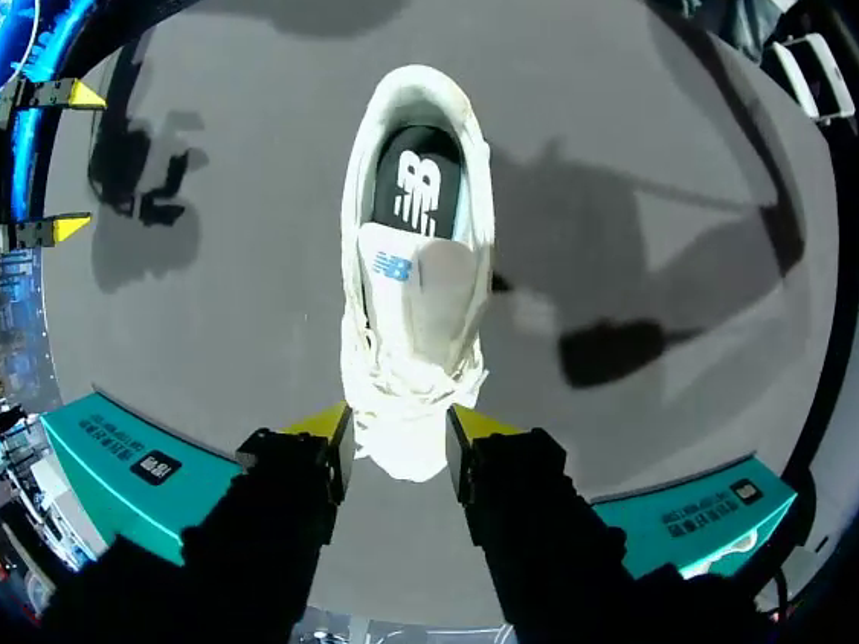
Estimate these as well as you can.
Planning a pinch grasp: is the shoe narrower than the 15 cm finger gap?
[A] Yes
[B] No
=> [A]
